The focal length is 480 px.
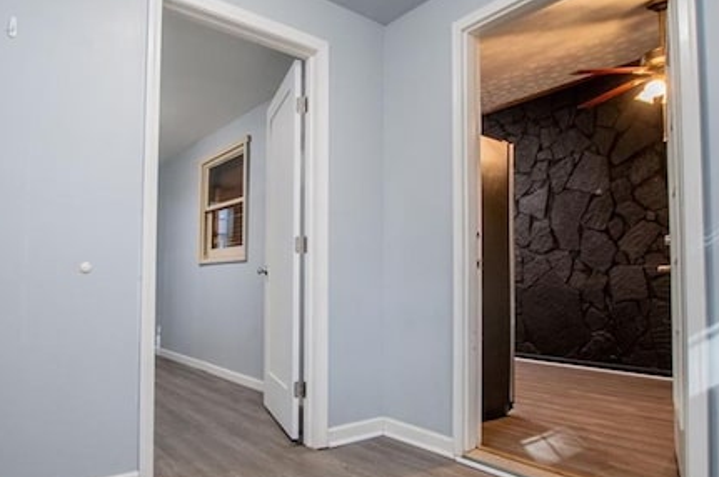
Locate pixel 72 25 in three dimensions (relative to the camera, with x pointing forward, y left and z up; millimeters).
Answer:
(1818, 1106, 813)

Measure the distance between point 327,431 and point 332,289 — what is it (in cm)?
73

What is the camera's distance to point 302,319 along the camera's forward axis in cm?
252

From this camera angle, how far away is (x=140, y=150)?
1.94 meters

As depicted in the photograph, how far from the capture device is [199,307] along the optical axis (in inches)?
188

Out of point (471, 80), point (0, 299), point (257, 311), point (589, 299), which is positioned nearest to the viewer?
point (0, 299)

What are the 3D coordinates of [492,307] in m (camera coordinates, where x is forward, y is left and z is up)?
(3.13, -0.84, -0.45)

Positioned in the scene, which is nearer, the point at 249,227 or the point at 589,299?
the point at 249,227

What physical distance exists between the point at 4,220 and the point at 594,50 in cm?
402

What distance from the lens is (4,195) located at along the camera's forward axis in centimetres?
161

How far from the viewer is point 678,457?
7.11 feet

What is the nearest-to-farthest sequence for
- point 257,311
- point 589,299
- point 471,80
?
point 471,80, point 257,311, point 589,299

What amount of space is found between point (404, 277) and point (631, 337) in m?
3.08

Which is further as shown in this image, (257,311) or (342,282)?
(257,311)

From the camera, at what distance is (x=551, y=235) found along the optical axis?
208 inches

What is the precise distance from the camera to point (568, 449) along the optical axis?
2451 mm

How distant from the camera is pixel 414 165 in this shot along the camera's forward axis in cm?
269

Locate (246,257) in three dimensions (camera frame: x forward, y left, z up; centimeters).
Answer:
(405, 99, -17)

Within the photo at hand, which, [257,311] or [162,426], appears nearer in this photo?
[162,426]

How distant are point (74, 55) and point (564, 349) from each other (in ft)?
16.2

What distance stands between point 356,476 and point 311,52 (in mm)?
2107

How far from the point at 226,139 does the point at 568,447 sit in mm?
3754

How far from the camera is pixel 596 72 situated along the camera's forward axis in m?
3.49
